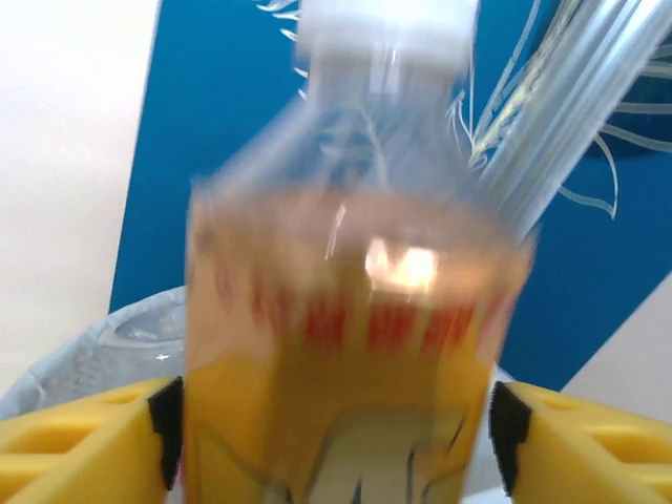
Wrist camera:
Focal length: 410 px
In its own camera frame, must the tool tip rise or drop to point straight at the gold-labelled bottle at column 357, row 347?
Up
